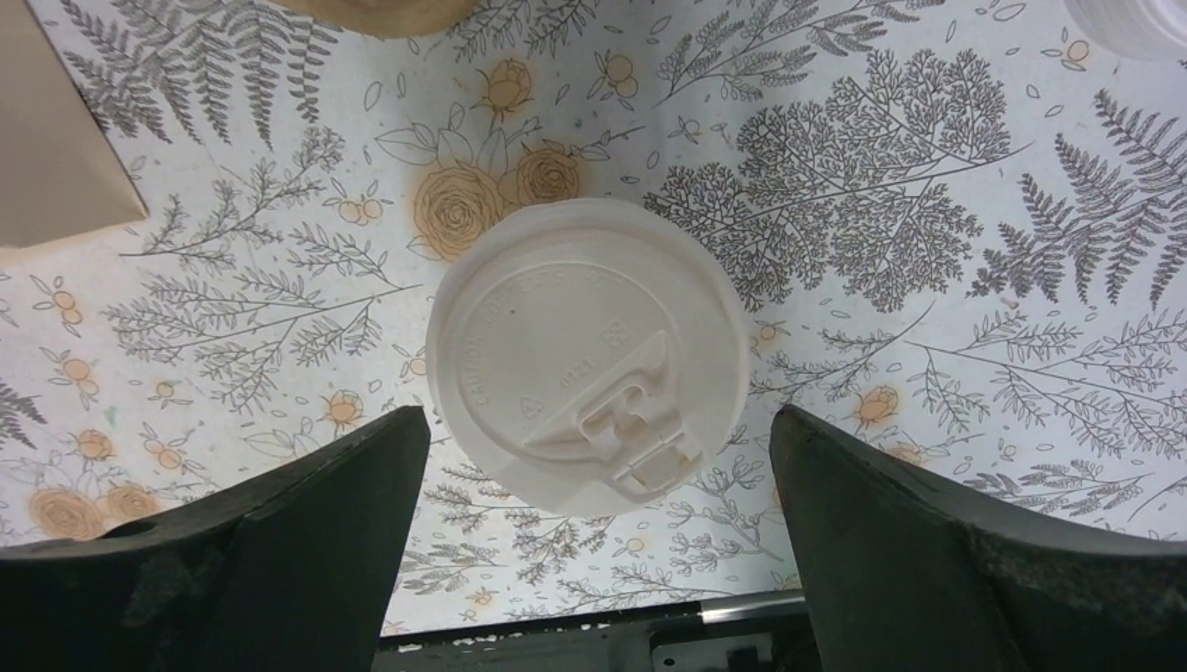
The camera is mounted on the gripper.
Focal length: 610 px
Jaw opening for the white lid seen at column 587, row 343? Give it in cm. 8.5 cm
